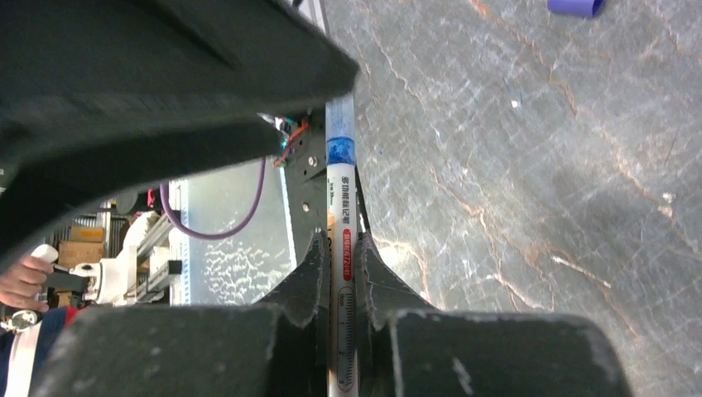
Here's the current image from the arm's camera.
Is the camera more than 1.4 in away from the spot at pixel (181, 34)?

Yes

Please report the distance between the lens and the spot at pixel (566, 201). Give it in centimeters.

22.2 cm

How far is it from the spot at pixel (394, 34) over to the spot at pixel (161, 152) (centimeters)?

28.1 cm

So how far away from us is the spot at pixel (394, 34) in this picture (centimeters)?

35.0 cm

